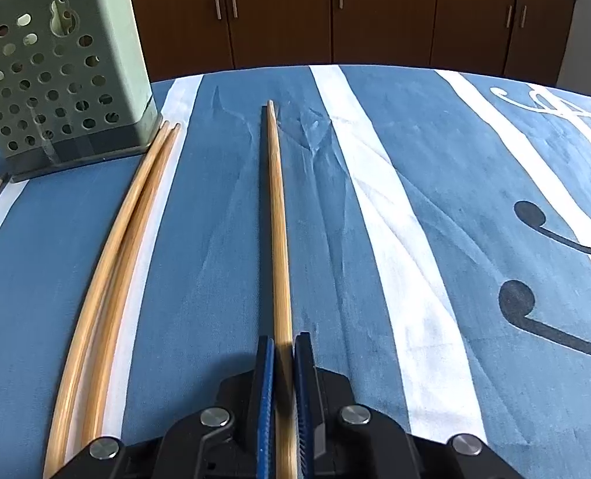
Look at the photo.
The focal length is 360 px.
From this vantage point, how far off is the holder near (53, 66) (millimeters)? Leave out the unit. 166
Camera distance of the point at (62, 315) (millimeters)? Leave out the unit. 140
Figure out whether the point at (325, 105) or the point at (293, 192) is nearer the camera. point at (293, 192)
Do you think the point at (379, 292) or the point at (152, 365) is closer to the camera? point at (152, 365)
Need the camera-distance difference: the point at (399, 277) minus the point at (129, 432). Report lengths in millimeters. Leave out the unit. 45
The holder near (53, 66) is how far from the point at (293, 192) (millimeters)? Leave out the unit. 171
